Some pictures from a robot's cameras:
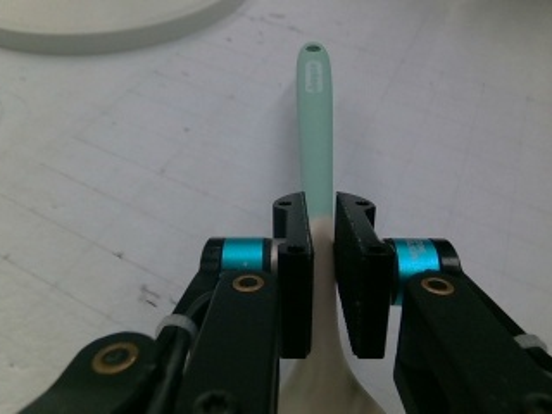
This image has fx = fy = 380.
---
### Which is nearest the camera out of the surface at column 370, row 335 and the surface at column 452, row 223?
Of the surface at column 370, row 335 and the surface at column 452, row 223, the lower depth value goes to the surface at column 370, row 335.

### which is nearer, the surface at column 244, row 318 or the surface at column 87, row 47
Weighing the surface at column 244, row 318 against the surface at column 87, row 47 for camera distance, the nearer is the surface at column 244, row 318.

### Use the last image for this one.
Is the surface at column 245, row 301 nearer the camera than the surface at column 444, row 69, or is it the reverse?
Looking at the surface at column 245, row 301 and the surface at column 444, row 69, what sits nearer the lens is the surface at column 245, row 301.

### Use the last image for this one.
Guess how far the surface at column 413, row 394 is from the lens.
The distance from the camera to the surface at column 413, row 394 is 0.07 m.

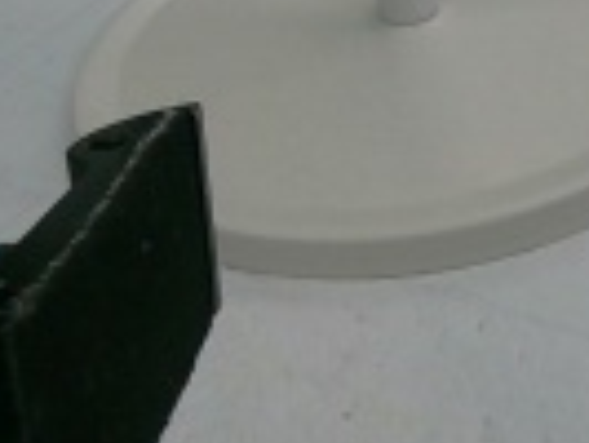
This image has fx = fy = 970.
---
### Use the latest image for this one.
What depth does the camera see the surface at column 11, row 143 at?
The surface at column 11, row 143 sits 0.30 m from the camera.

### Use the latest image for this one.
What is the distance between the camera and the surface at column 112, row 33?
Along the camera's viewing axis, the surface at column 112, row 33 is 0.32 m out.

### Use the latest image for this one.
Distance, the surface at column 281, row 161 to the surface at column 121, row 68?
Measured in 3D, the distance from the surface at column 281, row 161 to the surface at column 121, row 68 is 0.08 m.

